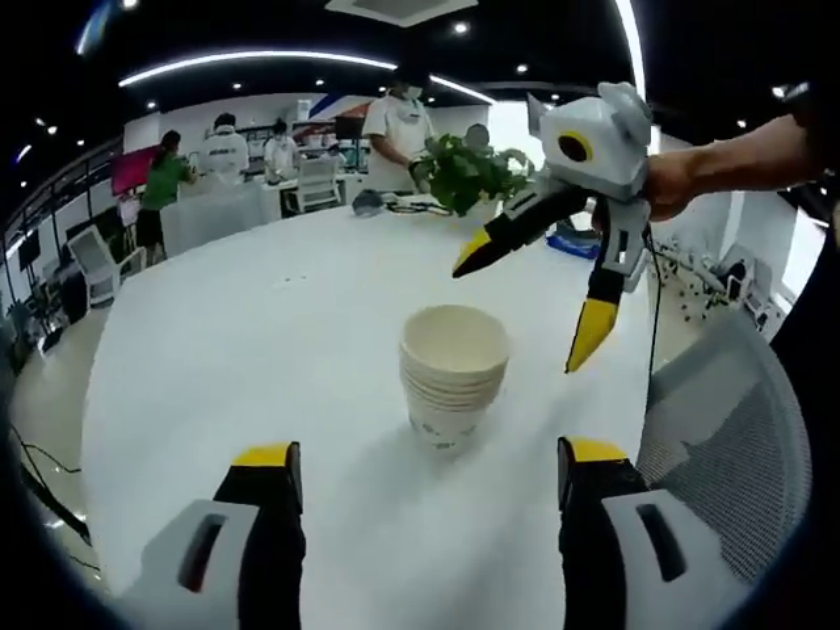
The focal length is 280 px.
If each object's y is its pixel distance from the top edge of the image, which is farther from zero, the potted plant or the cup? Format: JSON

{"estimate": "the cup"}

Suppose a depth sensor read the cup as exactly as far away as the potted plant, and the reading for the potted plant was accurate. Was the reading for the cup too low or too high? Format: JSON

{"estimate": "too high"}

